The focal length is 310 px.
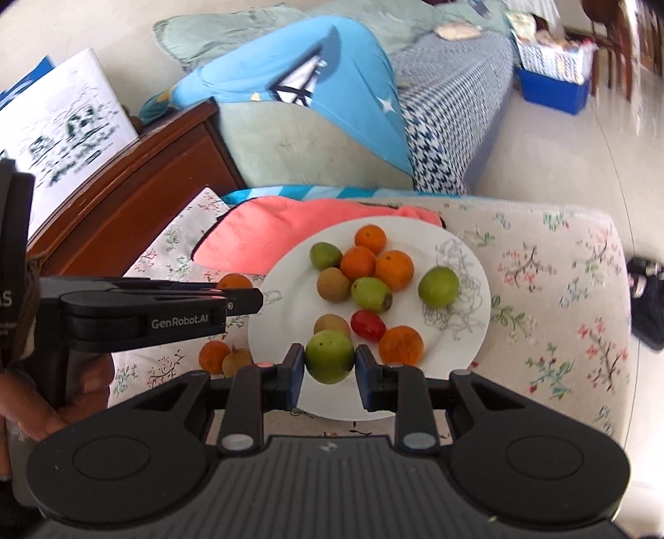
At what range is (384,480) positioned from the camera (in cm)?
4.5

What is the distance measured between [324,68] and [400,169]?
0.542 feet

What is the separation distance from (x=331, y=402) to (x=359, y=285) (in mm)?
94

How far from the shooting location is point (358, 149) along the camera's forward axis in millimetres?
372

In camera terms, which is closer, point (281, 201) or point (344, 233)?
point (344, 233)

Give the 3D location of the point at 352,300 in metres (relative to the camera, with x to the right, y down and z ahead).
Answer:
(0.022, 0.019, 0.266)

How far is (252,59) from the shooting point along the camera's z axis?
0.34 metres

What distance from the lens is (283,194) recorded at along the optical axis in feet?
1.54

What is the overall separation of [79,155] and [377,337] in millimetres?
485

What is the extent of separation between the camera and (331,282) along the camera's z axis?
259 mm

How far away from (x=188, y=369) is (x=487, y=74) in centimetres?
107.5

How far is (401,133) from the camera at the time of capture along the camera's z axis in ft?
1.15

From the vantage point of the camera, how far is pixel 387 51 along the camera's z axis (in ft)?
2.98

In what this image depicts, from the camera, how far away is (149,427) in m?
0.05

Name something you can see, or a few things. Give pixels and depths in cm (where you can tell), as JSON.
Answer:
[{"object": "brown fruit", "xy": [235, 362]}, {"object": "green fruit", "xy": [329, 357], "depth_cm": 13.3}, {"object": "mandarin", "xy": [214, 357], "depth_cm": 24.9}]

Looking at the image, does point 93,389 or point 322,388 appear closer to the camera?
point 93,389

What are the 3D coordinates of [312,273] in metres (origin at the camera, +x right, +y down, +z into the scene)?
(-0.015, -0.006, 0.301)

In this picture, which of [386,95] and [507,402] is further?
[386,95]
